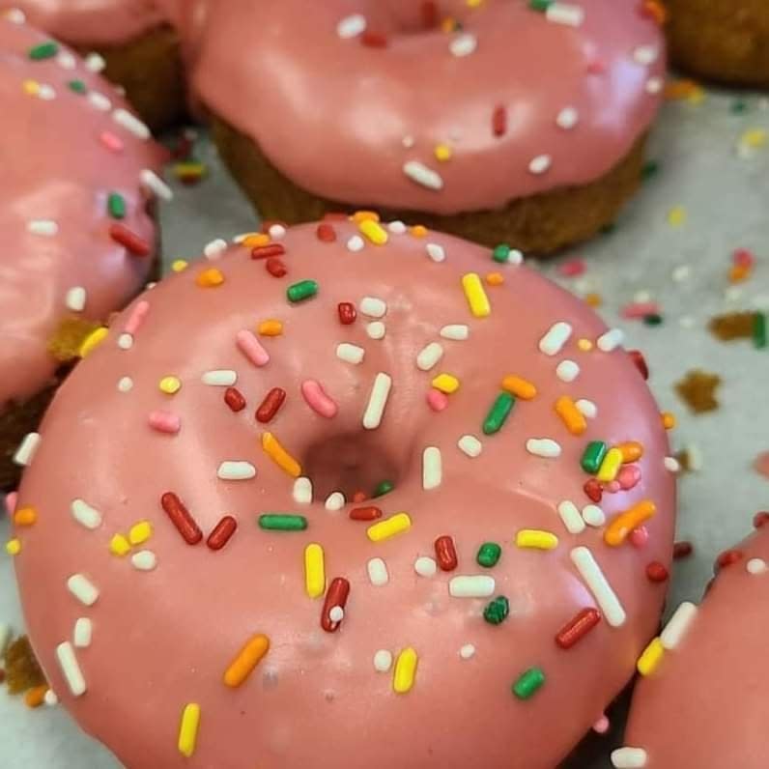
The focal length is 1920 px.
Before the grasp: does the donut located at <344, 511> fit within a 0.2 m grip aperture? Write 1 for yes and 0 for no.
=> 1
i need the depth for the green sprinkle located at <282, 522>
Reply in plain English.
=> Approximately 0.237 m.
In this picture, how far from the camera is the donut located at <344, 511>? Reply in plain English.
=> Approximately 0.241 m.
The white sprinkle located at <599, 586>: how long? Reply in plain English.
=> 0.011 m, roughly.
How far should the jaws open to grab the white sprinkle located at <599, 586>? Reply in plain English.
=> roughly 0.002 m
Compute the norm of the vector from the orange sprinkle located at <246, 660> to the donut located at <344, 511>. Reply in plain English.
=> Roughly 0.025 m in a straight line.
